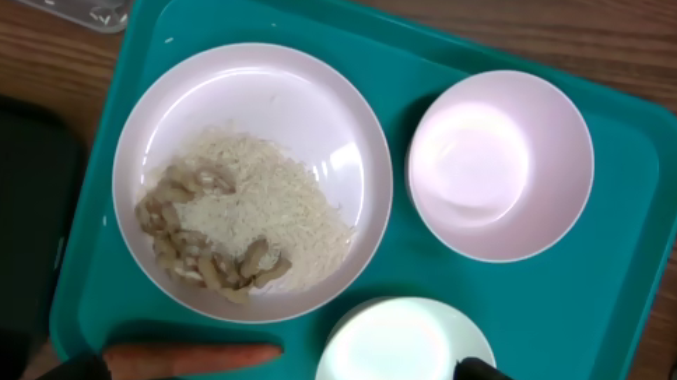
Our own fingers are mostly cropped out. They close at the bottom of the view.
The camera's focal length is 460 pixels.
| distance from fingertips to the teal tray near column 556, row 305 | 32.1 cm |
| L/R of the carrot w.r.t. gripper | left |
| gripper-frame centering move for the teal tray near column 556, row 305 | right by 20.6 cm / down by 13.8 cm |
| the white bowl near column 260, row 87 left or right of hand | left |
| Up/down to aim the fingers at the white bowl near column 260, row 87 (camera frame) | up |
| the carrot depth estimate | 30.1 cm |
